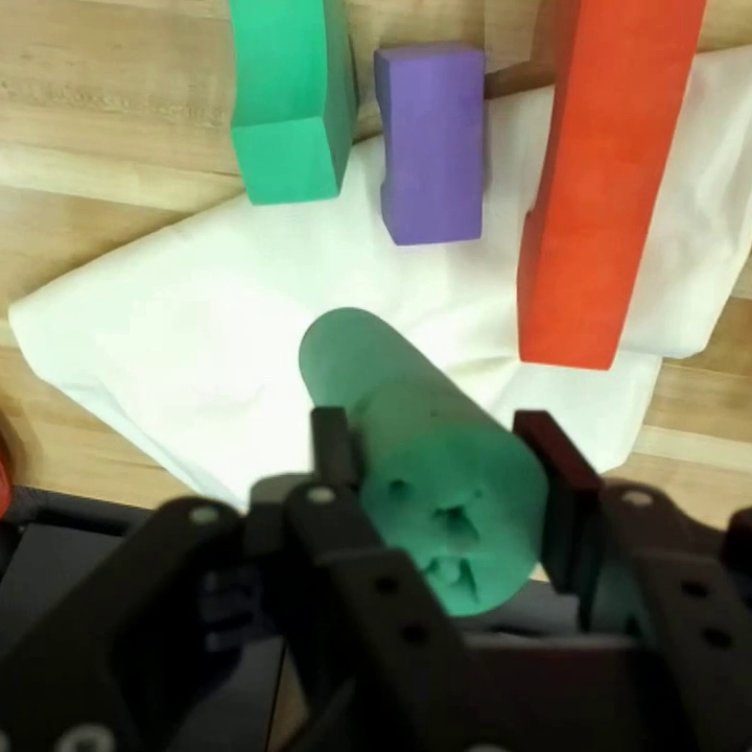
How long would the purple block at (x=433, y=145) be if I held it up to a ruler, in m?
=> 0.077 m
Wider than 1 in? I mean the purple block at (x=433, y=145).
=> yes
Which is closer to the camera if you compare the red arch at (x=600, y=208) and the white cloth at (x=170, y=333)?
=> the red arch
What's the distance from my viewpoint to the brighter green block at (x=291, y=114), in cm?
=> 28.4 cm
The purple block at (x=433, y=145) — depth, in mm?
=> 305 mm
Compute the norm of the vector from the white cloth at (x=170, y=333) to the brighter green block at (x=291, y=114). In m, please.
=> 0.178 m
